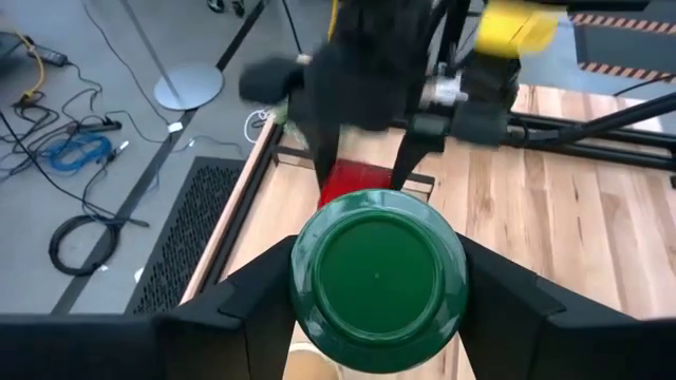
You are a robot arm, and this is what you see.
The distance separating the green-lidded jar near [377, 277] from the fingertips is 29 mm.
